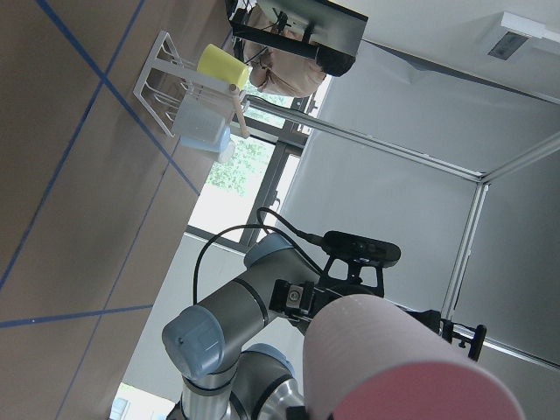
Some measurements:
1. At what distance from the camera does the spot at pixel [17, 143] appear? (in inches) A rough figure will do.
Roughly 20 inches.
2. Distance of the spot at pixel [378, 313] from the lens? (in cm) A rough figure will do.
Roughly 17 centimetres.
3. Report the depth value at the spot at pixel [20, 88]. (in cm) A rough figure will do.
Roughly 47 centimetres.
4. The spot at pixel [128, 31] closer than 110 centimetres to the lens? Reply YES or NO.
YES.
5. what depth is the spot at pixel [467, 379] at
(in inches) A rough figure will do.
Roughly 5 inches.
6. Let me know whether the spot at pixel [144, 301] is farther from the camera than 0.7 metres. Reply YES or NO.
YES.
